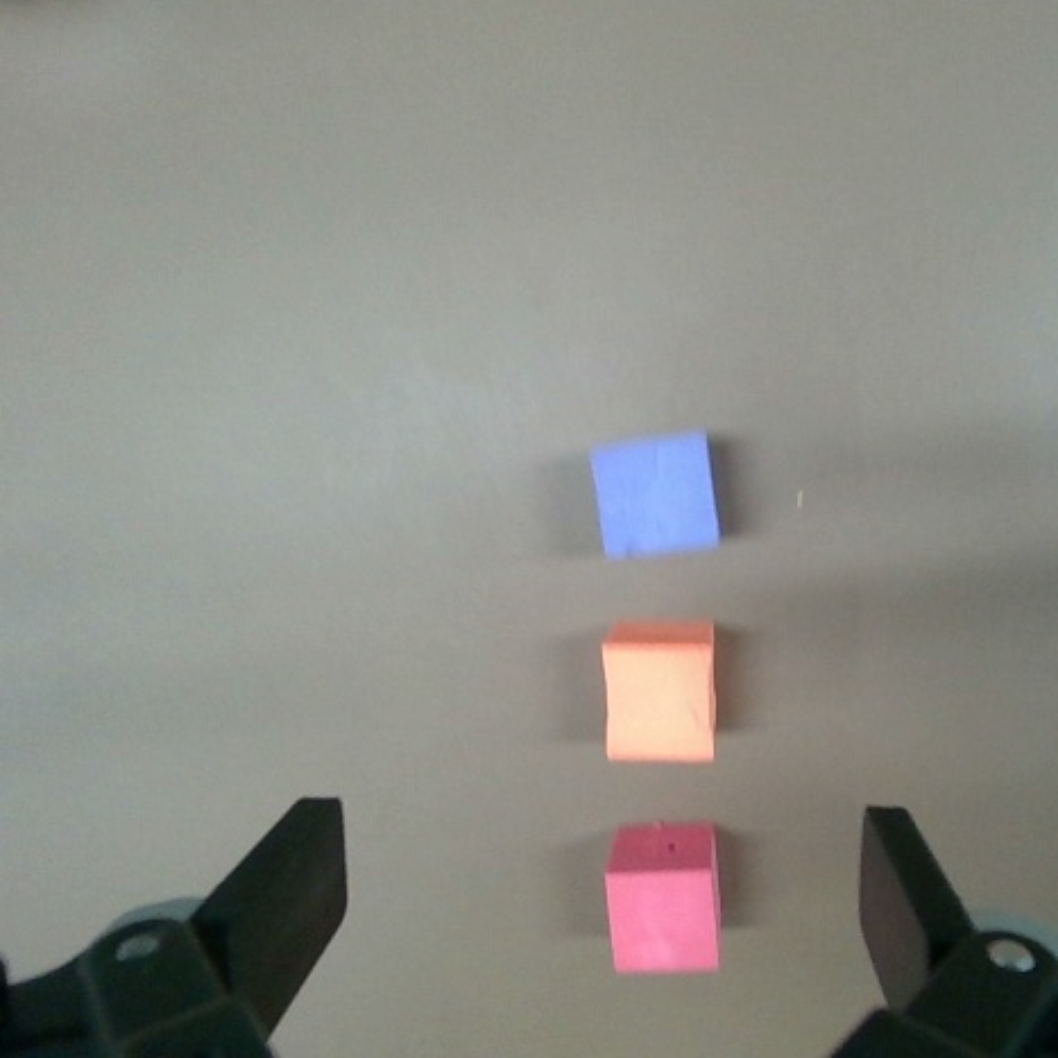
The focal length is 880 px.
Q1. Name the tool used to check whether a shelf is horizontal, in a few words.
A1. A spirit level

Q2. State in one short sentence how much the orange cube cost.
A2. I can't tell what the orange cube cost from a photo.

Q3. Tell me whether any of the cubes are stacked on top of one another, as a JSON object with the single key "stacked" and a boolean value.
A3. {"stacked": false}

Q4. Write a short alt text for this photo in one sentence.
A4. Blue, orange and pink cubes sit in a column on a plain grey surface, with dark gripper fingers at the lower corners.

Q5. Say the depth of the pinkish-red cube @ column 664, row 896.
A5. 0.490 m.

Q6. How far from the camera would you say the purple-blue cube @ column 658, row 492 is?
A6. 0.463 m.

